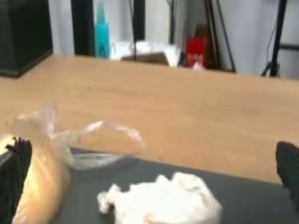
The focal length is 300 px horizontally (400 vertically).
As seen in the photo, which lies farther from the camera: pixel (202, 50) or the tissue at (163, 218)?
Pixel (202, 50)
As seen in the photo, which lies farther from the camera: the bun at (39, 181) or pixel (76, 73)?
Pixel (76, 73)
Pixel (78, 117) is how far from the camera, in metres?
0.388 m
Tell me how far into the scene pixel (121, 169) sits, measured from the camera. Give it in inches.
11.8 in
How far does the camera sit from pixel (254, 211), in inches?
10.2 in
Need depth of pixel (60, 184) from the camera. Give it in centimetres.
24.8 cm
